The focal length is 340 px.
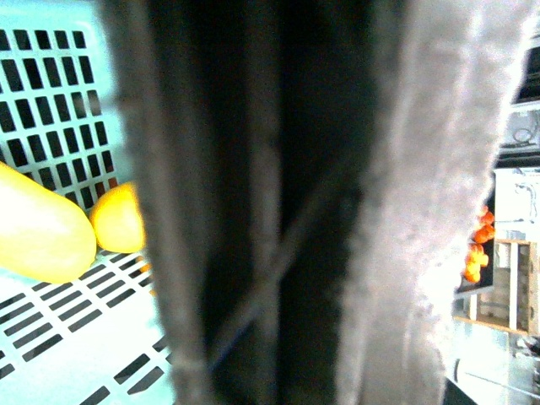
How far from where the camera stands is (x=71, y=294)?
268 millimetres

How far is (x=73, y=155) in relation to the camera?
0.938 ft

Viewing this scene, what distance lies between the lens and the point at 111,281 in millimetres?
284

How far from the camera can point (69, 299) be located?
0.867ft

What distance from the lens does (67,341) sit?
9.43 inches

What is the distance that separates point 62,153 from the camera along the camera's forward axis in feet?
0.913

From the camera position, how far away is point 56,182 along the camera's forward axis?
0.281 meters

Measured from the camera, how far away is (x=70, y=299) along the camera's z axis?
26.4 cm
